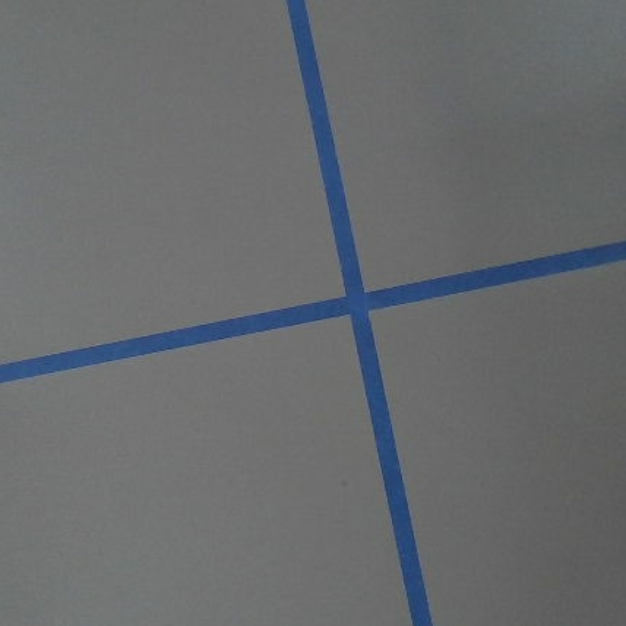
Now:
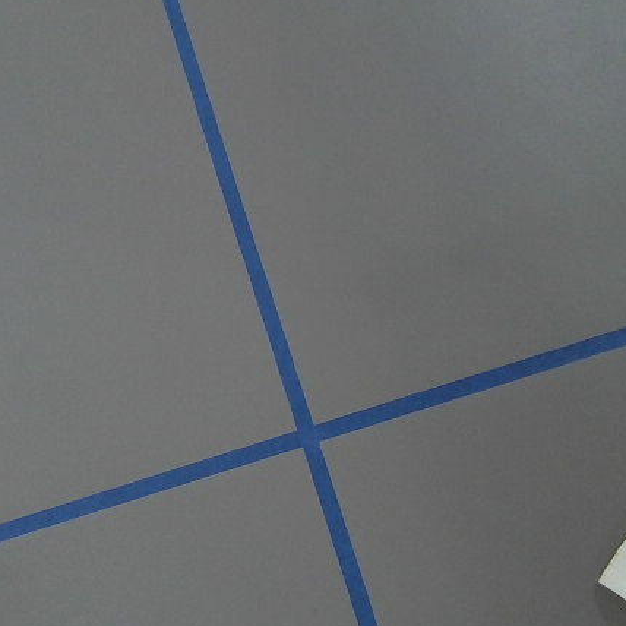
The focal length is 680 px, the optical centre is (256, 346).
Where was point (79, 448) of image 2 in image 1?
[109, 290]
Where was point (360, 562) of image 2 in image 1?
[397, 439]
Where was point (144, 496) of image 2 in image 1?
[174, 348]
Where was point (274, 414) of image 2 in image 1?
[323, 279]
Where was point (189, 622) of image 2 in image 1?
[210, 481]
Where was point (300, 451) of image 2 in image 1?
[346, 317]
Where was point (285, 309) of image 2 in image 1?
[348, 162]
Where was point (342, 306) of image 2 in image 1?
[412, 166]
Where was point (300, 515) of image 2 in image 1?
[339, 384]
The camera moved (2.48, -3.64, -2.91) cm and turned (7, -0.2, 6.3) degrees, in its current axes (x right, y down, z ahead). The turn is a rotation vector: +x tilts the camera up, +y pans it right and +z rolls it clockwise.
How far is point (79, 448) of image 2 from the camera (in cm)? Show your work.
Same point in image 1: (109, 290)
Lens distortion: small
Without the rotation = (109, 290) rotated by (-7, 0.2, -6.3) degrees = (111, 389)
Disparity in y = 389 - 448 = -59 px
Pixels from centre = 389 - 346 = 43 px
Depth = (focal length * move down - pixels from centre * move ahead) / disparity = (680 * (-3.64) - 43 * (-2.91)) / (-59) = (-2475.2 - (-125.13)) / (-59) = -2350.07 / (-59) = 39.8 cm
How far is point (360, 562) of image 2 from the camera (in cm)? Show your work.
Same point in image 1: (397, 439)
Lens distortion: small
Without the rotation = (397, 439) rotated by (-7, 0.2, -6.3) degrees = (417, 509)
Disparity in x = 417 - 360 = 57 px
Pixels from centre = 417 - 256 = 161 px
Depth = (focal length * move right - pixels from centre * move ahead) / disparity = (680 * 2.48 - 161 * (-2.91)) / 57 = (1686.4 - (-468.51)) / 57 = 2154.91 / 57 = 37.8 cm
